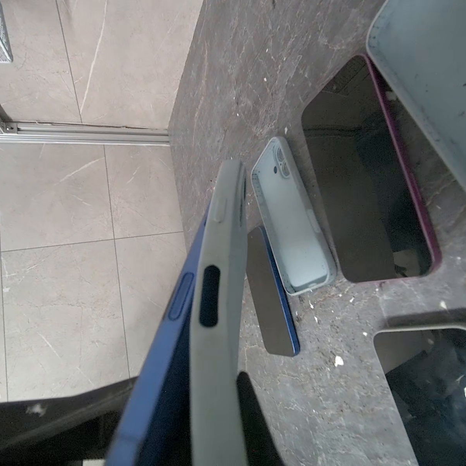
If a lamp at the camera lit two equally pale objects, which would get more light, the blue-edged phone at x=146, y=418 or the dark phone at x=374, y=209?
the blue-edged phone

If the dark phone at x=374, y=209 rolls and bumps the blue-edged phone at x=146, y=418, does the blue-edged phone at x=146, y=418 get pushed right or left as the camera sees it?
left

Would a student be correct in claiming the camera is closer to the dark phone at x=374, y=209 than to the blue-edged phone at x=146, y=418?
no

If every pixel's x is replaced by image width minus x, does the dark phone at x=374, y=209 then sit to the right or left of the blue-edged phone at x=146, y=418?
left

